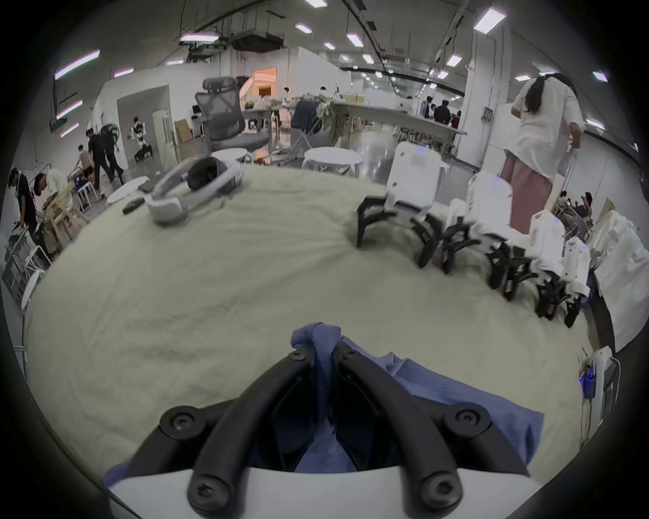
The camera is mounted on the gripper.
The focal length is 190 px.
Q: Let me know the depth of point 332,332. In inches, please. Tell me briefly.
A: From where the picture was taken, point 332,332 is about 4.2 in away.
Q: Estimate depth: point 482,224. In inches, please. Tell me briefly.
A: Point 482,224 lies at roughly 10.1 in from the camera.
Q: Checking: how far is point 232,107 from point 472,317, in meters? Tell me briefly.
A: The Euclidean distance from point 232,107 to point 472,317 measures 2.386 m.
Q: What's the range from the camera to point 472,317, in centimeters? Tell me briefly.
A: In camera coordinates, point 472,317 has a depth of 23.7 cm.
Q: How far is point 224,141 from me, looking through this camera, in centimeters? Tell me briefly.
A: From the lens, point 224,141 is about 133.5 cm away.
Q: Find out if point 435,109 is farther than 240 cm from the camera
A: Yes
